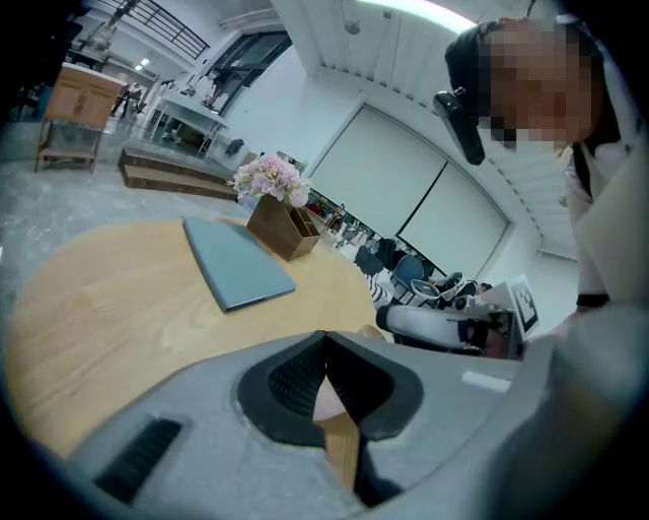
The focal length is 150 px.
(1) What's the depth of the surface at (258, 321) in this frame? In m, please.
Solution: around 0.182 meters
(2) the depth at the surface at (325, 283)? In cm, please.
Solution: around 40.0 centimeters
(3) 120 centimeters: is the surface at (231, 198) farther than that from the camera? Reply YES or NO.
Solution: YES
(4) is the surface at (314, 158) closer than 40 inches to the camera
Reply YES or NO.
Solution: NO
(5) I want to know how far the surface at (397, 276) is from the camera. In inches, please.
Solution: around 80.6 inches
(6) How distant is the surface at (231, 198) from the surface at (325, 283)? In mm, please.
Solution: around 2224 millimeters
